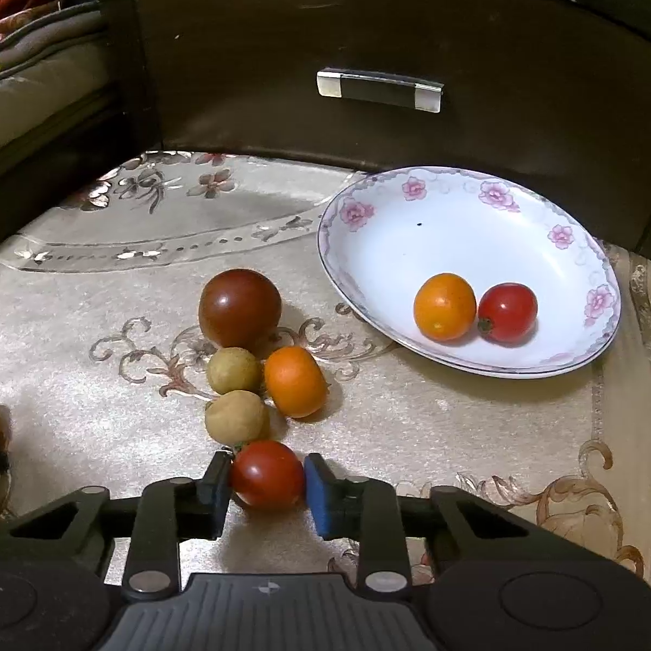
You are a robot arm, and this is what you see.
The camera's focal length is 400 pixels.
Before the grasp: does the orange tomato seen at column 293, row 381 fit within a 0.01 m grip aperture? No.
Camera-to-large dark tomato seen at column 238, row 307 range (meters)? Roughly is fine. 0.19 m.
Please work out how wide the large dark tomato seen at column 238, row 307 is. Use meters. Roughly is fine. 0.04 m.
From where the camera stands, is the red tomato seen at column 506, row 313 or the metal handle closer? The red tomato.
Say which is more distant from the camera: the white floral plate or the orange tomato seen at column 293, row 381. The white floral plate.
